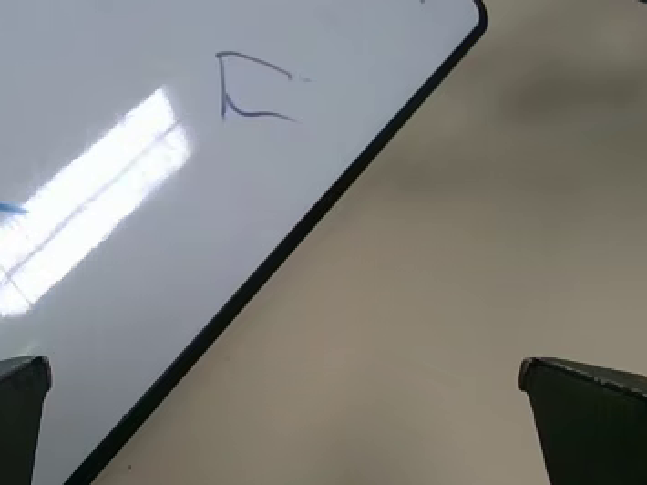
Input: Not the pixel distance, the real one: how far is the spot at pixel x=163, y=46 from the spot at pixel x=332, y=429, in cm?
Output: 12.4 centimetres
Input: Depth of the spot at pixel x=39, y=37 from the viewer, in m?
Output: 0.198 metres
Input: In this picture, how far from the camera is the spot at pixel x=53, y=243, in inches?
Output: 7.1 inches
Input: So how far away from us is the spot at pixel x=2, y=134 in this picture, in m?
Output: 0.182 metres
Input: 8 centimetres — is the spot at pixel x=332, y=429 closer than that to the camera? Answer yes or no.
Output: no
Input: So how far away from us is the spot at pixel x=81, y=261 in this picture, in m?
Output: 0.182 metres
